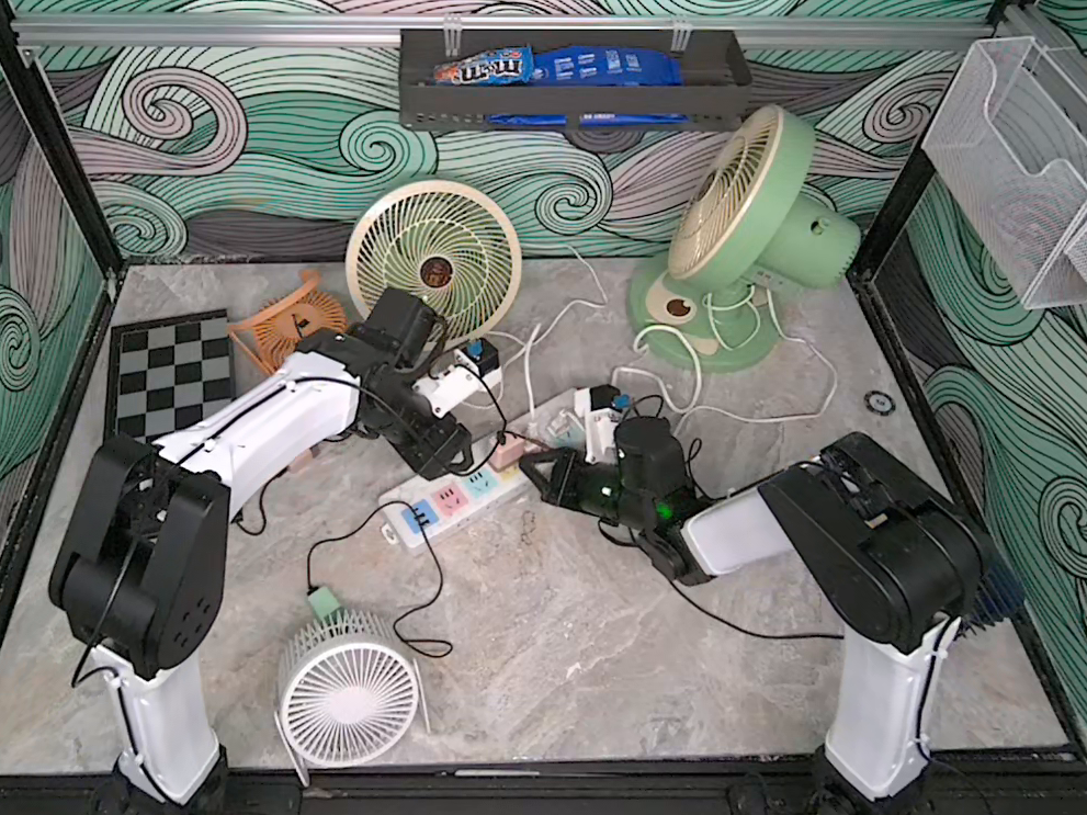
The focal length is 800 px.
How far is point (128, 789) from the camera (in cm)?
63.6
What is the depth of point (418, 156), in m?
1.140
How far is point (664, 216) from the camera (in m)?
1.216
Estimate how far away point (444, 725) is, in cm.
80.7
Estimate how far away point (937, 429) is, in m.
1.095
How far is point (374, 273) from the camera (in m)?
1.035
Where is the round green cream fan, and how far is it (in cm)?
(455, 249), 103.4 cm
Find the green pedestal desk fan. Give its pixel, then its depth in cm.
(755, 222), 87.8 cm
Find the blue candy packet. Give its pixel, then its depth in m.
(555, 67), 0.942 m
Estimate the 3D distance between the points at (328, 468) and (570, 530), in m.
0.308
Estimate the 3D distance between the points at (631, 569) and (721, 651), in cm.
12.3
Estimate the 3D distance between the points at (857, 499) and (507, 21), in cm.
66.4
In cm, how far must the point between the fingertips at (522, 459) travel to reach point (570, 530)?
10.0
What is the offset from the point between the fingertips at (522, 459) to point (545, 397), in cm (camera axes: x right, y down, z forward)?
3.6, -6.8, 7.1
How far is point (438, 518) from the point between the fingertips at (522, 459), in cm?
12.6
